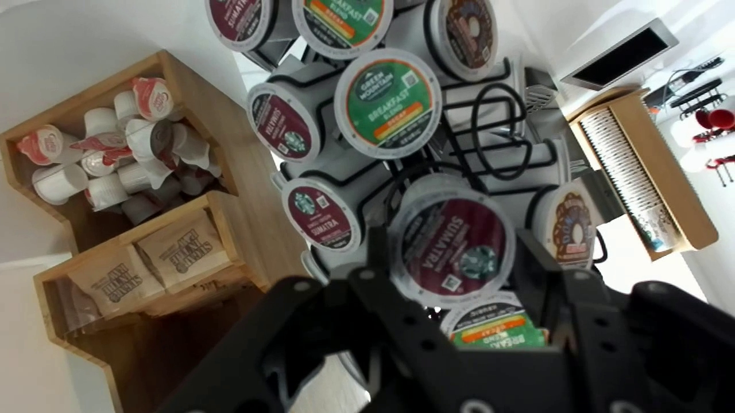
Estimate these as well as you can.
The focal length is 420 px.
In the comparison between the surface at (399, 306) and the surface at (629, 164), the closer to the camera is the surface at (399, 306).
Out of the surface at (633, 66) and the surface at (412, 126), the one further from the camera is the surface at (633, 66).
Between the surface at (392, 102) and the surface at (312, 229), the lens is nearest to the surface at (392, 102).
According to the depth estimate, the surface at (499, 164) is 8.9 inches from the camera.
